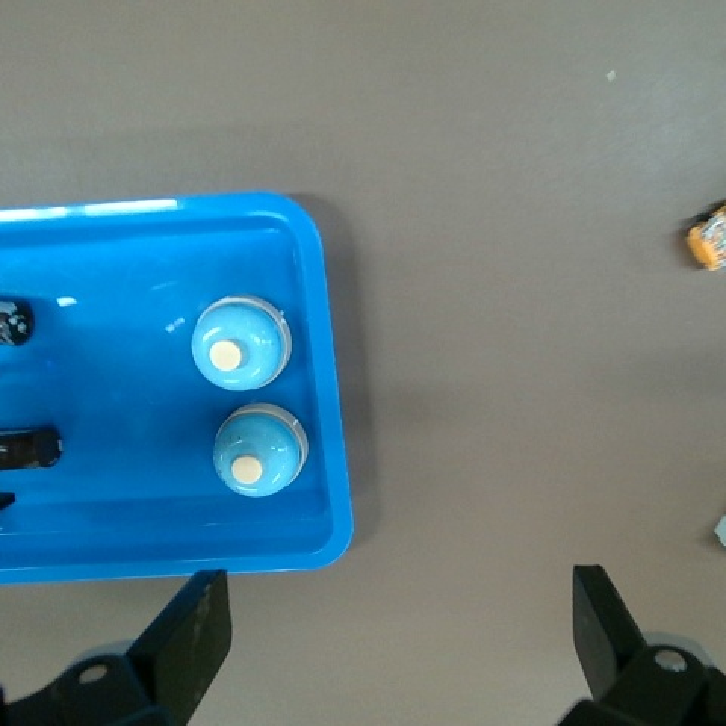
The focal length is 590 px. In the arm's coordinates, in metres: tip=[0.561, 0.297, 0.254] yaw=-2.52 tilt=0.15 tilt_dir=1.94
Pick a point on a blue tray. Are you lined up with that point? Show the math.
Blue tray: pixel (118, 279)
Going straight down, the gripper lands at: (432, 358)
Error right in the image ~ -0.212 m
Error up in the image ~ 0.058 m
Image right, in the arm's axes = (cos(yaw), sin(yaw)) = (cos(-2.52), sin(-2.52)) = (-0.813, -0.582)
Image up, in the arm's axes = (-sin(yaw), cos(yaw)) = (0.582, -0.813)
Move = error right * image right + error up * image up = -0.212 * (-0.813, -0.582) + 0.058 * (0.582, -0.813) = (0.206, 0.076) m
Target = tip + move = (0.561, 0.297) + (0.206, 0.076) = (0.767, 0.373) m
Length of the move = sqrt(0.206**2 + 0.076**2) = 0.220 m
Lined up (within 0.02 m)? 0.220 >= 0.02, so no
